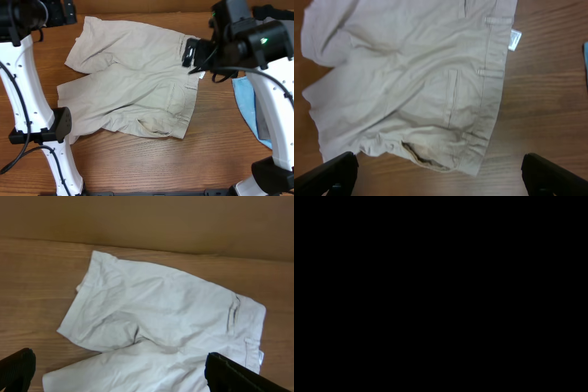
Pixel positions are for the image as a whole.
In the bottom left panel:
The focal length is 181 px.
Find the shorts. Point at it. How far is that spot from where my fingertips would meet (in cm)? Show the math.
Where the fingertips would meet: at (119, 358), depth ~ 9.5 cm
Shorts: at (165, 322), depth ~ 49.4 cm
Ahead = object depth - fingertip depth = 49.4 - 9.5 = 39.9 cm
Right of the fingertips ~ 12.3 cm
Down from the fingertips ~ 4.1 cm
Distance = sqrt(ahead**2 + right**2 + down**2) = sqrt(39.9**2 + 12.3**2 + 4.1**2) = 42.0 cm
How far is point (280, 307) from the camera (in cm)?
56.5
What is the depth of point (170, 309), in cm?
50.7
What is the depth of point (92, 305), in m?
0.477
